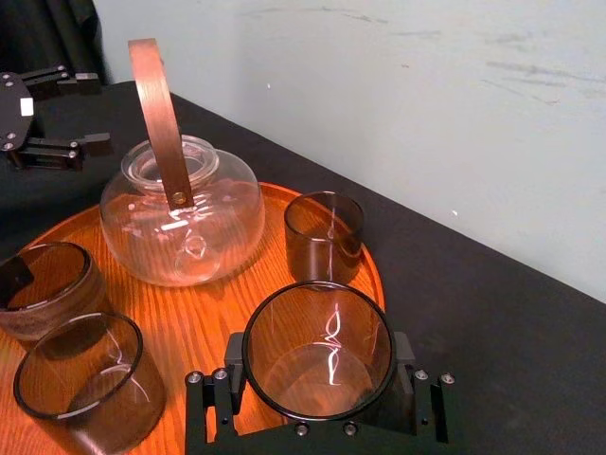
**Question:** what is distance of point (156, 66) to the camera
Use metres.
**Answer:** about 0.234 m

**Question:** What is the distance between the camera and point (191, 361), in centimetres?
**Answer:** about 26.9 cm

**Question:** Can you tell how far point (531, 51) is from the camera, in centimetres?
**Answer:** about 27.7 cm

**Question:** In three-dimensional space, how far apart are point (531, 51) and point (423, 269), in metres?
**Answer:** about 0.192 m

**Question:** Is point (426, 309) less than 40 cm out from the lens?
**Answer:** yep

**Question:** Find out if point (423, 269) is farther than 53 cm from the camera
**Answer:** nope

